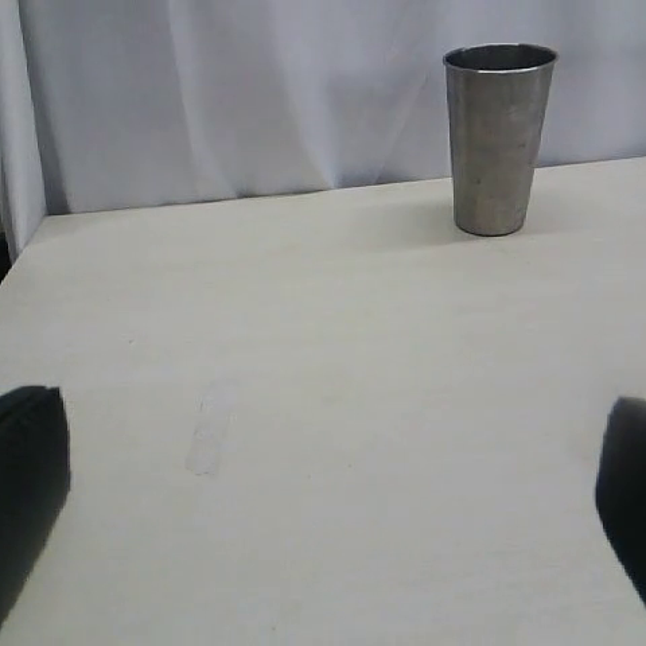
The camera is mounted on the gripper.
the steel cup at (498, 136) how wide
2.8 in.
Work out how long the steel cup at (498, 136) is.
6.3 in.
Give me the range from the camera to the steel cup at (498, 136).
20.1 in.
